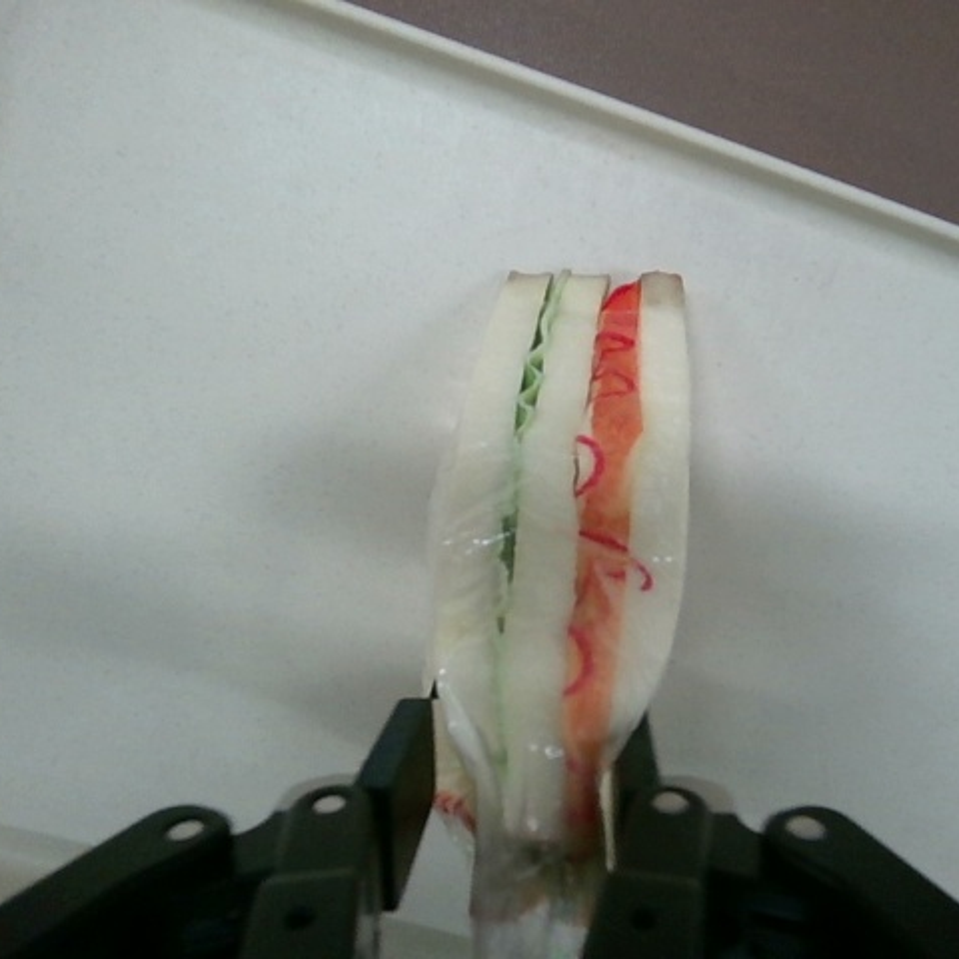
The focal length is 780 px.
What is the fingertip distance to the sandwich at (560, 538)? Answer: 4.5cm.
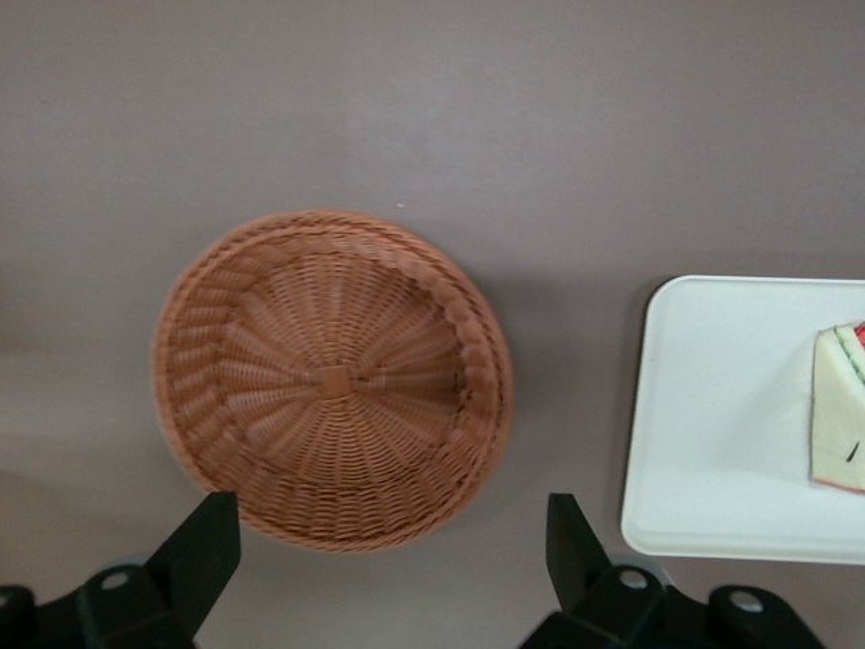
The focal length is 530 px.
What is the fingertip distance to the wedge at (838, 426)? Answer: 44.0cm.
